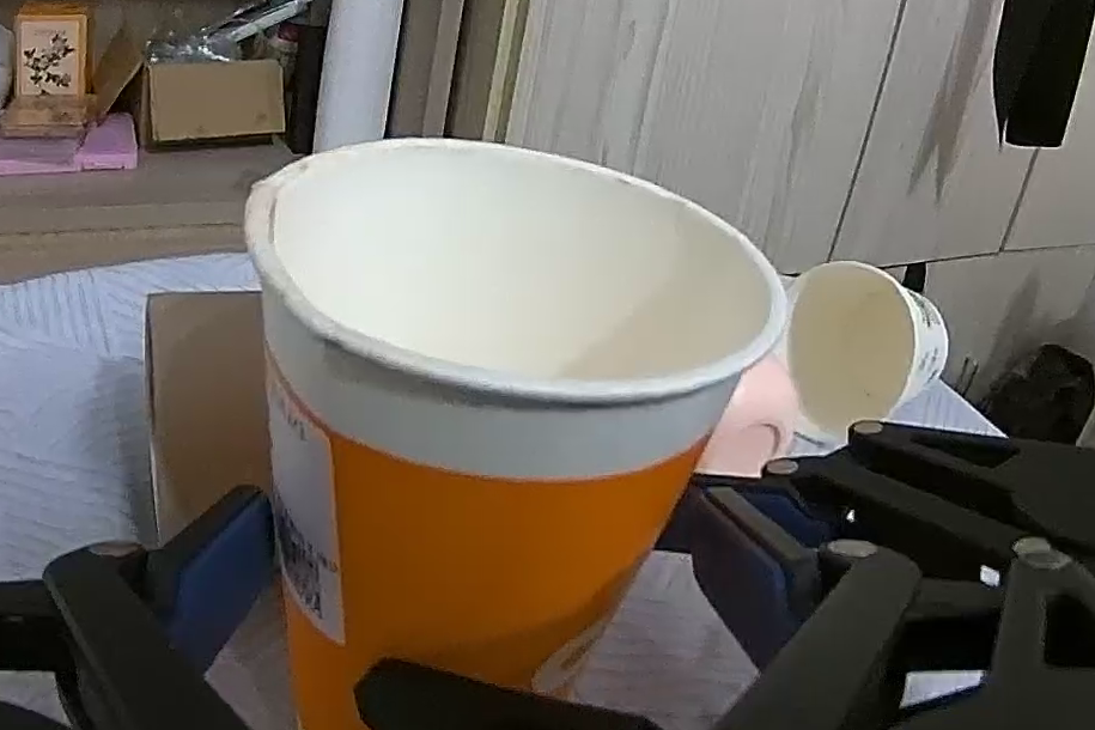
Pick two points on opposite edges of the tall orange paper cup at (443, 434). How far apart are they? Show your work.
Real span: about 6.6 cm
Opposite edges: (274, 452), (726, 405)
Span in the image = sqrt((726 - 274)^2 + (452 - 405)^2) = 454 px
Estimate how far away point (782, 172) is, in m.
0.776
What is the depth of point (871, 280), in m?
0.329
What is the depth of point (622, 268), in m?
0.164
